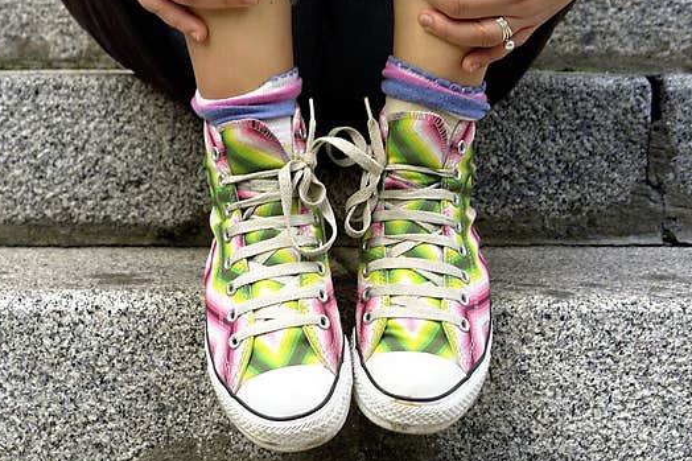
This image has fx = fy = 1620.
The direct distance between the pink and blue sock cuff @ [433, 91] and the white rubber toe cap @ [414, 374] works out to 20.3 cm.
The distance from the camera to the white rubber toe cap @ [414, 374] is 111.3 cm.
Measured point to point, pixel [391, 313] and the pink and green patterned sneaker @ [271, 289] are 8.6 cm apart.
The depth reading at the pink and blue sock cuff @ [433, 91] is 115.6 cm.
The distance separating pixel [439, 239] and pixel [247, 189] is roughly 14.3 cm.
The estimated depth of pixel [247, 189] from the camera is 118.1 cm.
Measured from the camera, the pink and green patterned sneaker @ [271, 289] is 115.0 cm away.
